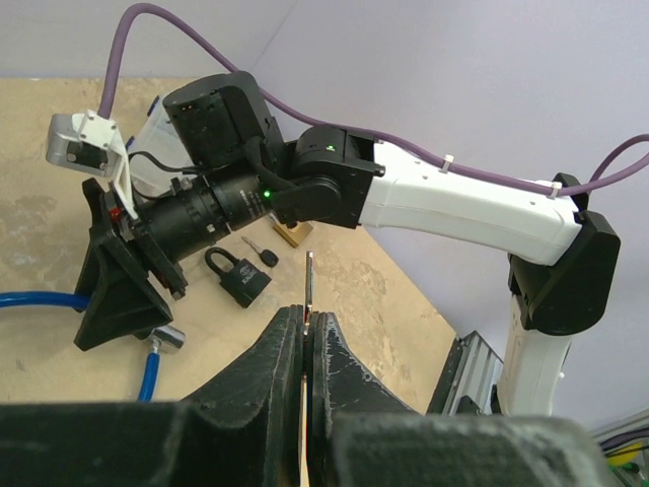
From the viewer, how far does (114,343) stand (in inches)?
16.85

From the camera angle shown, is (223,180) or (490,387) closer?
(223,180)

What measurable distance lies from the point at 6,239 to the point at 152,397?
0.679 feet

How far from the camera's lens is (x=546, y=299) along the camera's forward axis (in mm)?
390

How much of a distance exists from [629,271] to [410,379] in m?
0.425

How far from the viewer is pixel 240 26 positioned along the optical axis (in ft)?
2.654

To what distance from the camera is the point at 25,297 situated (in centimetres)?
37.0

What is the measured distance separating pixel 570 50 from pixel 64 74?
2.478 feet

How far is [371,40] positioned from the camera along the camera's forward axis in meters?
0.819

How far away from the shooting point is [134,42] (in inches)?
25.69

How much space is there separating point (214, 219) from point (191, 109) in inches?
3.44

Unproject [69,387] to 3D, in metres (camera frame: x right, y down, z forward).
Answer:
(-0.222, 0.125, 0.380)

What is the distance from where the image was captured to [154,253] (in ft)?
1.099

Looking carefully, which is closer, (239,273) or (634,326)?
(239,273)

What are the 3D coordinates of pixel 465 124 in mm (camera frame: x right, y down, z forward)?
(256, -215, 786)

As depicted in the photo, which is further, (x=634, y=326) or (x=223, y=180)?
(x=634, y=326)

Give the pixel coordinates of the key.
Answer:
(307, 285)

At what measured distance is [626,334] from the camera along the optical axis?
77.1 cm
